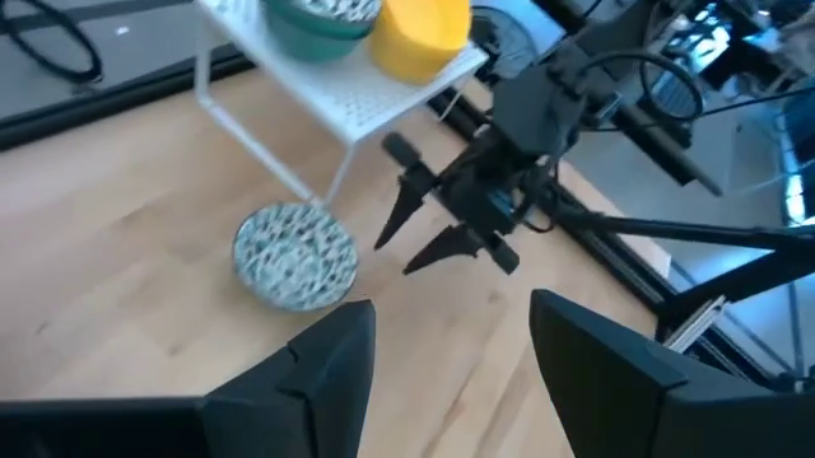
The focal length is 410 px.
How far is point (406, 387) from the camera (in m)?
0.434
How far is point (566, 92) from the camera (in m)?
0.346
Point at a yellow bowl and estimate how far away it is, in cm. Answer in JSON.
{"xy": [420, 33], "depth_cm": 42.8}
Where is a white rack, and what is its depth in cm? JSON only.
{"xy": [352, 97], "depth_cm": 42.6}
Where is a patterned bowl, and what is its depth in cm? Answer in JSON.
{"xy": [296, 260], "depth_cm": 40.3}
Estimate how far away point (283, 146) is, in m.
0.525
